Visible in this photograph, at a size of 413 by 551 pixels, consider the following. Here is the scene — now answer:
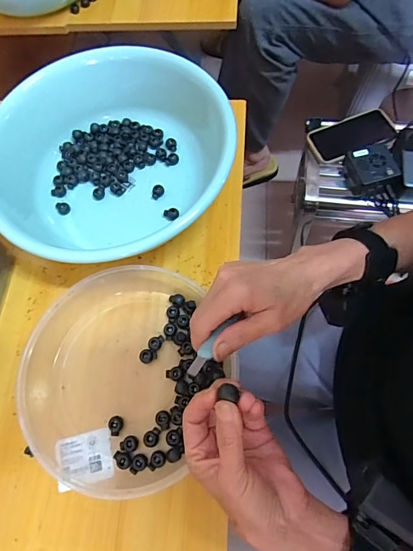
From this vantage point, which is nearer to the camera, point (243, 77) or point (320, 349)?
point (320, 349)

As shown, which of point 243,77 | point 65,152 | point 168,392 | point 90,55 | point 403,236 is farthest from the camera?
point 243,77

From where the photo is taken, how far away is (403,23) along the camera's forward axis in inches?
27.08

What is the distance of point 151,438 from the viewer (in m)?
0.418

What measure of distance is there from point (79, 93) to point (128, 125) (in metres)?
0.077

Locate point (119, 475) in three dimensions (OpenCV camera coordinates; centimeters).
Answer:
(-8.9, 20.3, 41.1)

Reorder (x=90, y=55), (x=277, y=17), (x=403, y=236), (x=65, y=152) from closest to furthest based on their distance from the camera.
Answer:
(x=403, y=236), (x=90, y=55), (x=65, y=152), (x=277, y=17)

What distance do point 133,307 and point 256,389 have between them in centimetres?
19.5

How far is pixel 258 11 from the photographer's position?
63.7 cm

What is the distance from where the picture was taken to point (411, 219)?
1.203ft

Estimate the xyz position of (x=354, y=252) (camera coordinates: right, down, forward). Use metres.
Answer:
(0.131, -0.020, 0.347)

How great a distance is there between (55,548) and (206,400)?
0.822 feet

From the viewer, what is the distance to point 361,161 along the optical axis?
697mm

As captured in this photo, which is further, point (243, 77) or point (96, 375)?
point (243, 77)

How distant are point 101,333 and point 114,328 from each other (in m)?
0.016

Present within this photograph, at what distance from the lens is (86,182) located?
0.541 metres

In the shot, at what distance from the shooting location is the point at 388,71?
0.899m

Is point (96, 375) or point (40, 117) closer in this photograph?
point (96, 375)

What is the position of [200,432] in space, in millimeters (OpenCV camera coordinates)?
(-5, 119, 307)

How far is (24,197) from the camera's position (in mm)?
493

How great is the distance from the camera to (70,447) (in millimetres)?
427

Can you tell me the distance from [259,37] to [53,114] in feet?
1.263

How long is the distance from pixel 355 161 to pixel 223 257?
366 millimetres
